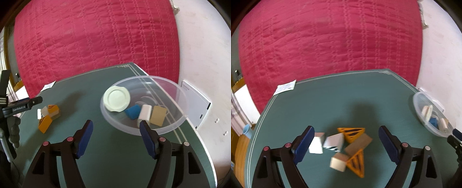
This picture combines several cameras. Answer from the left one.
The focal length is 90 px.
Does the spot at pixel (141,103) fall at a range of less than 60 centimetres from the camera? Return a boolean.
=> true
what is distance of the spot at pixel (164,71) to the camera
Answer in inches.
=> Roughly 27.2 inches from the viewpoint.
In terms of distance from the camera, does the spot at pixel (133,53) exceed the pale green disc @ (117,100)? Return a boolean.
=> true
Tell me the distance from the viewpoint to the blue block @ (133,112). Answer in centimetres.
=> 19.8 centimetres or so.
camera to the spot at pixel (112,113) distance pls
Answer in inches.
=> 8.5 inches, roughly.
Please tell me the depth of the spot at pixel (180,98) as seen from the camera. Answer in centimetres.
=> The spot at pixel (180,98) sits about 19.6 centimetres away.
